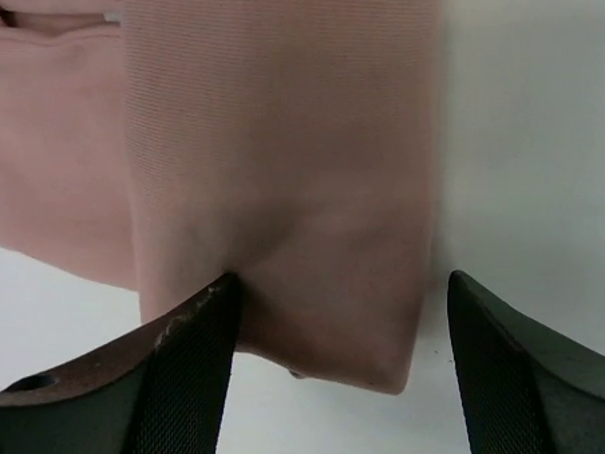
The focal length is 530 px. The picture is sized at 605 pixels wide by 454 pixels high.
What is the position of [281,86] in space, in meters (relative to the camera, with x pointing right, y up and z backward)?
(-0.005, 0.034, -0.129)

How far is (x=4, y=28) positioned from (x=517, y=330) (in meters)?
0.213

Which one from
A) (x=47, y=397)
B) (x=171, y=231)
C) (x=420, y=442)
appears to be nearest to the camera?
(x=47, y=397)

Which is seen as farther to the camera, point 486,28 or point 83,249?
point 83,249

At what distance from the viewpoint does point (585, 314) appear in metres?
0.130

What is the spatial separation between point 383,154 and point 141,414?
0.082 metres

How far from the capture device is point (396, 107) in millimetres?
127

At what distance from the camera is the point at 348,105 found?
0.128 metres

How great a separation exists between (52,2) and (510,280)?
178 mm

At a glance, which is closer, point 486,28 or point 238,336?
point 486,28

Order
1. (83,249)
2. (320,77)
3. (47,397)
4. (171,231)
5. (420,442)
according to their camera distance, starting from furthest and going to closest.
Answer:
(83,249) → (420,442) → (171,231) → (320,77) → (47,397)

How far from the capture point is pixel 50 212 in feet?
0.796

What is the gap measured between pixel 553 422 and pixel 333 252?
0.078 meters

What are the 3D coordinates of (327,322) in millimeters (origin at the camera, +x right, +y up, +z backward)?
(7, -27, -149)

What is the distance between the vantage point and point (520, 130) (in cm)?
12.1

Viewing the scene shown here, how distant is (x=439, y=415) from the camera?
0.567 ft

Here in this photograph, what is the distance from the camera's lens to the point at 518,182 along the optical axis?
0.126 m

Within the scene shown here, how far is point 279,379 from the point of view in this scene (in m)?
0.212

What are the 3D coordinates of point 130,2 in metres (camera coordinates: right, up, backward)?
(-0.042, 0.055, -0.131)

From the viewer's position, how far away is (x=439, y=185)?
0.455ft

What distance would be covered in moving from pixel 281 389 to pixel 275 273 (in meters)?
0.084

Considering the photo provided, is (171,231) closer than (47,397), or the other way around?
(47,397)
